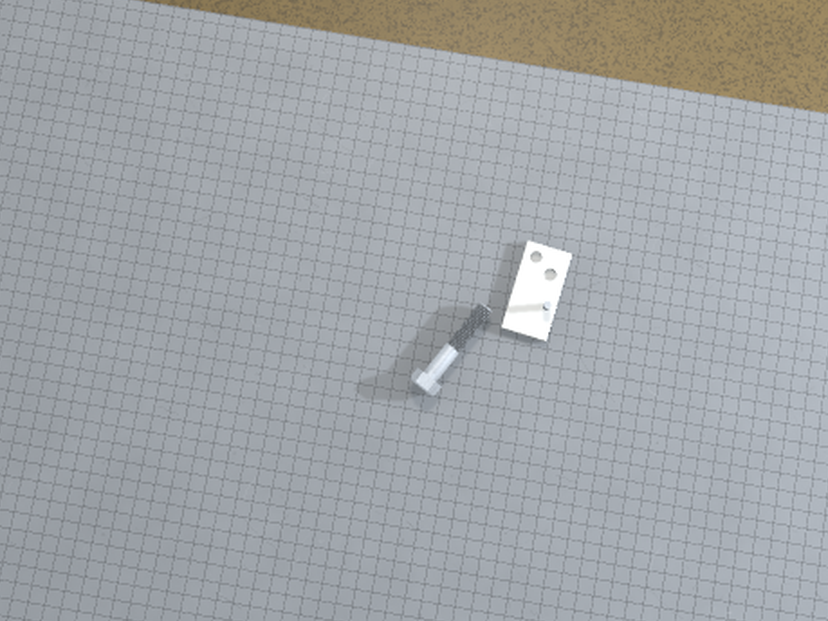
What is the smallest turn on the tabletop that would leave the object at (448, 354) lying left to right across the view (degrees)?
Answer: 51 deg.
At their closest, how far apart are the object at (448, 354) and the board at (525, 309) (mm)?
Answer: 13 mm.
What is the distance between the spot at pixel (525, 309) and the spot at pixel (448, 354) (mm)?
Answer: 86 mm.
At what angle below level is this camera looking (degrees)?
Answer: 83 deg.
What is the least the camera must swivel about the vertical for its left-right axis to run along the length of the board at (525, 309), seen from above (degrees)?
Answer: 73 deg.
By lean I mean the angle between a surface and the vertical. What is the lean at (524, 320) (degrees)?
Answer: 90 deg.
